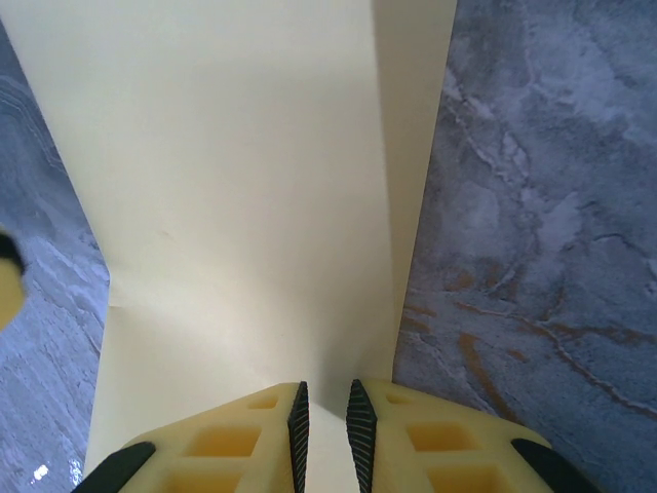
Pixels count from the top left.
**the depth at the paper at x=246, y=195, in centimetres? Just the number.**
9.6

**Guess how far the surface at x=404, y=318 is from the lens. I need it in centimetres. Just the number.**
8.4

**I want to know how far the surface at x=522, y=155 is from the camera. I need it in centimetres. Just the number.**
6.7

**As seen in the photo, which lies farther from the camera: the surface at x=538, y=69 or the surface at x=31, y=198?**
surface at x=31, y=198

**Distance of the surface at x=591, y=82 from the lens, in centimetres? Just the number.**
6.1

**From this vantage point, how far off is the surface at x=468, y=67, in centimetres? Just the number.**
6.9

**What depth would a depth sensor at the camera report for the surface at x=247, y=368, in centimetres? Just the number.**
10.8

